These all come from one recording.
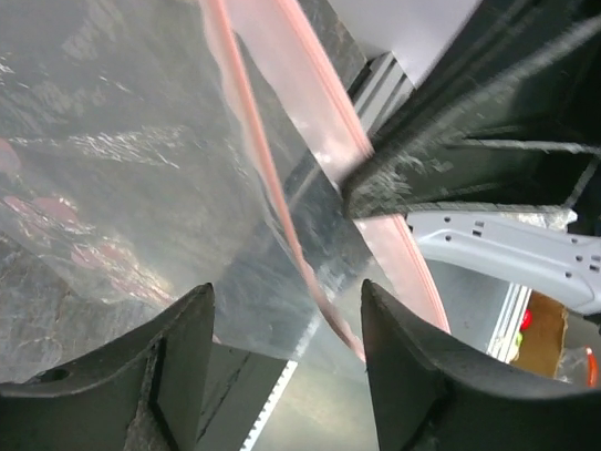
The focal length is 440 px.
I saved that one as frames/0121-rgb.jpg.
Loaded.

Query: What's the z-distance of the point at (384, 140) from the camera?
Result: approx. 129 millimeters
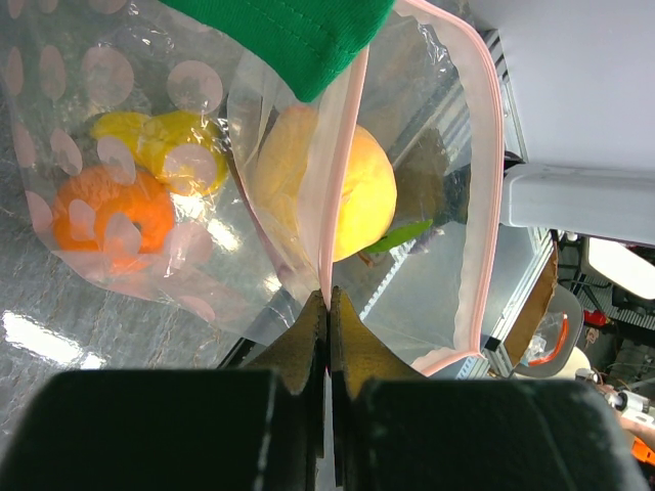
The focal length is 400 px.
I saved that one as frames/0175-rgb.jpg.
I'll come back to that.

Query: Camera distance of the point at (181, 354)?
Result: approx. 377 millimeters
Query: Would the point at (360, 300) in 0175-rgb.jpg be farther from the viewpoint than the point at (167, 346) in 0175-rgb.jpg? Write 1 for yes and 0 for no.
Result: 1
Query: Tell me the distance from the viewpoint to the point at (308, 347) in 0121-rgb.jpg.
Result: approx. 533 millimeters
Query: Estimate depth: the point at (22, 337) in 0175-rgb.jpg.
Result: approx. 288 millimeters
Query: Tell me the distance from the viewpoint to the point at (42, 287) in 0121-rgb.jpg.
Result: approx. 356 millimeters
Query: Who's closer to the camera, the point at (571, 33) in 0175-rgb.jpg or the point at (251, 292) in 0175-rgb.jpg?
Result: the point at (251, 292) in 0175-rgb.jpg
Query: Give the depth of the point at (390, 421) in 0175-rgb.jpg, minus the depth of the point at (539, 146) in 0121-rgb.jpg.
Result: -101 millimeters
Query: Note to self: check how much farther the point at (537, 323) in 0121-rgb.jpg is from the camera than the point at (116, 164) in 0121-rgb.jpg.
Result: approx. 841 millimeters
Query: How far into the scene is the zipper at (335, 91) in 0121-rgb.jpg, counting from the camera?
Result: approx. 115 millimeters
